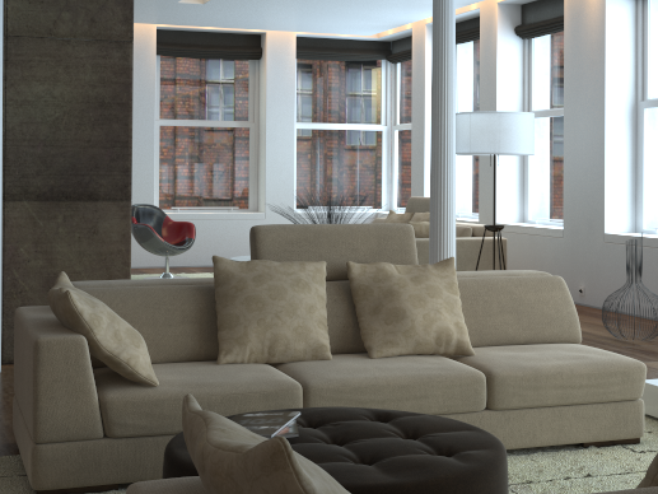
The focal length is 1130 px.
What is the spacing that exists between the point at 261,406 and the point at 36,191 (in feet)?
10.6

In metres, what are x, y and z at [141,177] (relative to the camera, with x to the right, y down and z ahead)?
(-2.31, -0.86, 13.97)

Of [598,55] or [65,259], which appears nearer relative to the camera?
[65,259]

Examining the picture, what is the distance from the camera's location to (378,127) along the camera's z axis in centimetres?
1531

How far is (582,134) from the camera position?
1022 centimetres

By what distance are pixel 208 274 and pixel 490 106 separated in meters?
3.76

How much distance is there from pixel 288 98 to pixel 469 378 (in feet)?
33.7

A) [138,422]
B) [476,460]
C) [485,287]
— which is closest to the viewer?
[476,460]

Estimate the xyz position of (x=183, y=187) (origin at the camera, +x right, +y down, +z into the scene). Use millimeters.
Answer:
(-1858, -763, 14495)

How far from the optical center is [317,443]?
346cm

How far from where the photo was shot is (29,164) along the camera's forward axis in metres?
6.96

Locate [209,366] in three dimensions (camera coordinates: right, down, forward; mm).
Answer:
(-484, 479, 4645)

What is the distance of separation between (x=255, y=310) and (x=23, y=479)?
111 centimetres

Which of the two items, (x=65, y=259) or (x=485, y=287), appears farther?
(x=65, y=259)

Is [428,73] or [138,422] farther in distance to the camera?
[428,73]

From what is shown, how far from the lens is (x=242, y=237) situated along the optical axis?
47.4 ft

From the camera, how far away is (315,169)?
593 inches

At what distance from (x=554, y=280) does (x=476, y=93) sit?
7.82 meters

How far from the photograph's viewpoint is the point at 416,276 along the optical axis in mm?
5092

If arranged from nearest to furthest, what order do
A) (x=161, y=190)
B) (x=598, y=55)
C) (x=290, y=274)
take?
1. (x=290, y=274)
2. (x=598, y=55)
3. (x=161, y=190)

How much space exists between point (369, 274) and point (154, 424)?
4.30ft

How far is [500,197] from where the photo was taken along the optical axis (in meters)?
11.9

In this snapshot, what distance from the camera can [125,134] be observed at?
7.14 m
